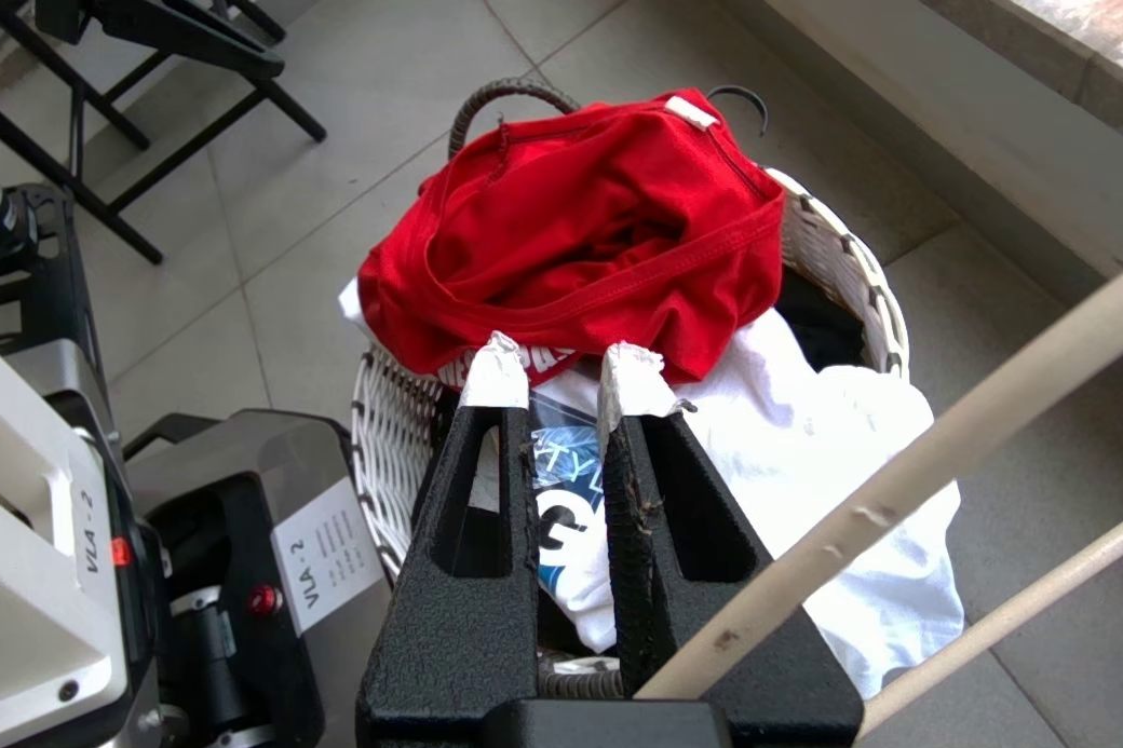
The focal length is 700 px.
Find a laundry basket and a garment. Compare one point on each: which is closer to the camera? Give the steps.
Laundry basket: at (397, 397), depth ≈ 55.2 cm
Garment: at (584, 239), depth ≈ 39.0 cm
Compare the depths: 39.0 < 55.2
Closer to the camera: garment
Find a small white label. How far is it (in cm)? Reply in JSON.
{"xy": [321, 538], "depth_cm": 59.6}
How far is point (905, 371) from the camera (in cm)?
34.8
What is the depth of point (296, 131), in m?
1.35
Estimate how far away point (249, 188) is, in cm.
135.0
